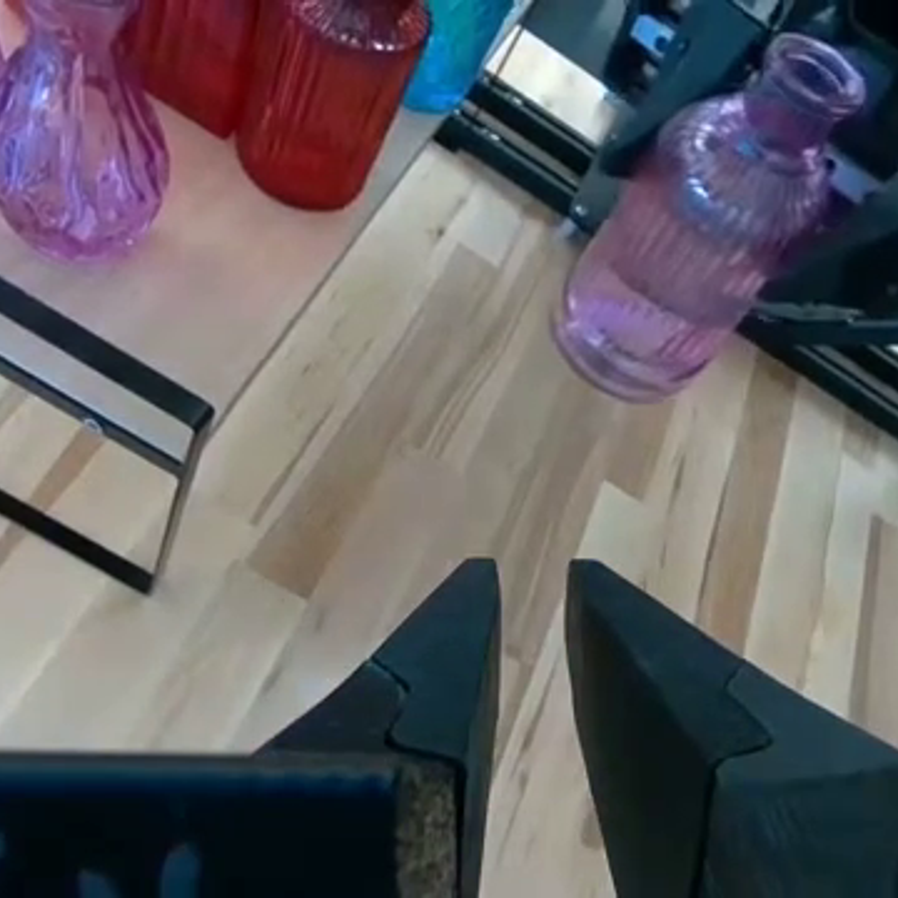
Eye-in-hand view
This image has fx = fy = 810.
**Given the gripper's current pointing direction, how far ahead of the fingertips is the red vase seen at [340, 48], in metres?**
0.226 m from the fingertips.

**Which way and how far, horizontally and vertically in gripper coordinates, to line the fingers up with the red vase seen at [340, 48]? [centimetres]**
Move 5.8 cm left and 9.4 cm up.

